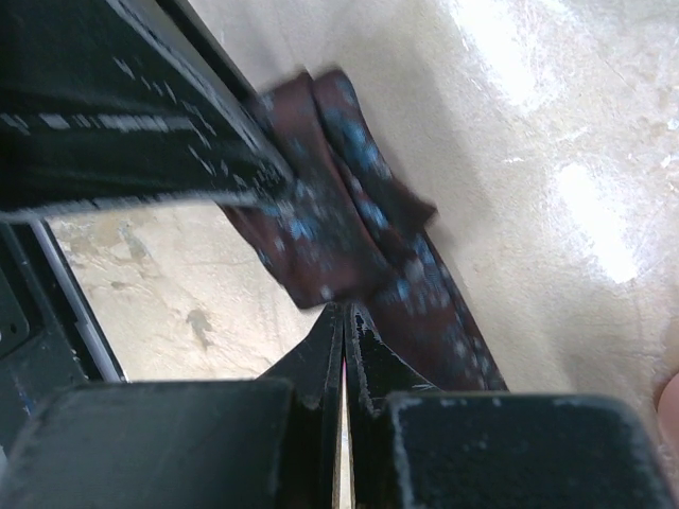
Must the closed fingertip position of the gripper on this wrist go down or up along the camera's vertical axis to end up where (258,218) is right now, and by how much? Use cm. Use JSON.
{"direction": "up", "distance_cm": 3.2}

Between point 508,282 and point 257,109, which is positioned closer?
point 257,109

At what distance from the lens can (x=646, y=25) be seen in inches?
5.35

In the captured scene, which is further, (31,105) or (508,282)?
(508,282)

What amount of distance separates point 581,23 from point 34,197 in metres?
0.172

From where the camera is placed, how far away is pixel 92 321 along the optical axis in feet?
0.839

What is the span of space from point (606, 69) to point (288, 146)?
0.113 metres

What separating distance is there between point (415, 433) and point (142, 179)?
0.329 ft

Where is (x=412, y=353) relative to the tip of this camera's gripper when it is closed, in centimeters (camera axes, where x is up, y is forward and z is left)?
(-1.7, 0.9, -2.6)

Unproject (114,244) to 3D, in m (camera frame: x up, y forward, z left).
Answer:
(0.009, 0.236, 0.133)

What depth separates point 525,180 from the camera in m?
0.156

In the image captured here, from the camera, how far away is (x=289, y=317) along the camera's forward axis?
0.202 metres

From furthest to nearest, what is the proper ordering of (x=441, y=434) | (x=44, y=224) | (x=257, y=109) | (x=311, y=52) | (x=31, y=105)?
(x=44, y=224)
(x=311, y=52)
(x=257, y=109)
(x=31, y=105)
(x=441, y=434)

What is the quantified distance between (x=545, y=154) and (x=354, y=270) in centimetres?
8.4

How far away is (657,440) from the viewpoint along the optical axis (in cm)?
15.4

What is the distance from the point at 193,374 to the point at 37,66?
0.181 m

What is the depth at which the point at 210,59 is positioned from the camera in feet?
0.364

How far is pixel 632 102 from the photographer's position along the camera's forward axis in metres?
0.140

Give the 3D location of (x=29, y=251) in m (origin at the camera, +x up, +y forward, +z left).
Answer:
(0.006, 0.260, 0.201)

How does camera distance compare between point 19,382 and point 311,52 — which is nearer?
point 311,52

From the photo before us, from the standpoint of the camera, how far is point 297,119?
0.388 feet

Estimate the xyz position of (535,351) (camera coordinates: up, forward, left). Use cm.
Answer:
(-3.6, 16.5, -7.4)

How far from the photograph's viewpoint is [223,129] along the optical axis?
10.8 cm

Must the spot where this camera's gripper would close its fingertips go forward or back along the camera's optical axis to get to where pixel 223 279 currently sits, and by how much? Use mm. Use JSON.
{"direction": "forward", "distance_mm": 63}

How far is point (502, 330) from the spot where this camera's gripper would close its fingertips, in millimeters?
67

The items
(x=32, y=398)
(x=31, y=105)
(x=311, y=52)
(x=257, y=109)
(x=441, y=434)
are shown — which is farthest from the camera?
(x=32, y=398)
